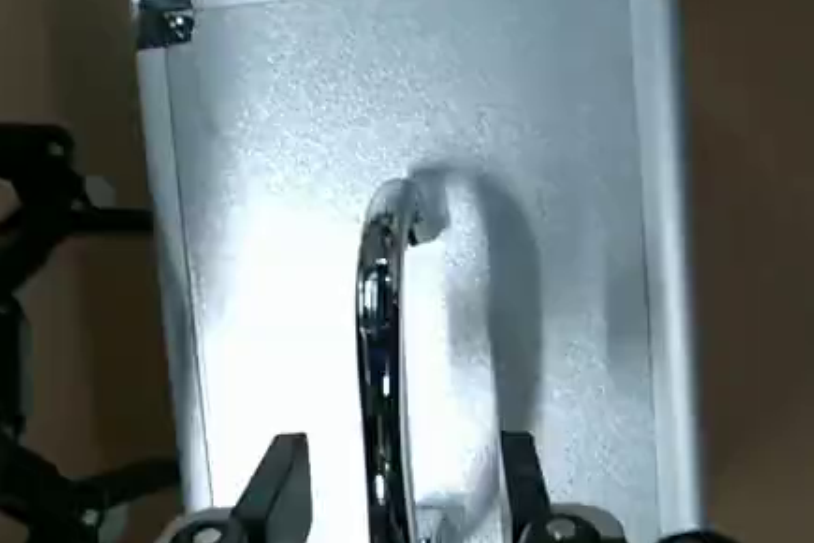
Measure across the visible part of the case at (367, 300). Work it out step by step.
Physical size ≈ 14.8 cm
Edge pixels: (166, 322), (688, 267)
Size in pixels = √((688 − 166)² + (322 − 267)²) = 525 px
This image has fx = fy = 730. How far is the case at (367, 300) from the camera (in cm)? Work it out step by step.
Distance = focal length × physical size ÷ size in pixels = 730 × 14.8 ÷ 525 = 20.6 cm
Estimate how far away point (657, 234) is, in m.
0.193
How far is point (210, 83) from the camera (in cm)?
20.4
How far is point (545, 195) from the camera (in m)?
0.196
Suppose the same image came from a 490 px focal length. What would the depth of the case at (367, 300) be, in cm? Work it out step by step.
Distance = focal length × physical size ÷ size in pixels = 490 × 14.8 ÷ 525 = 13.8 cm
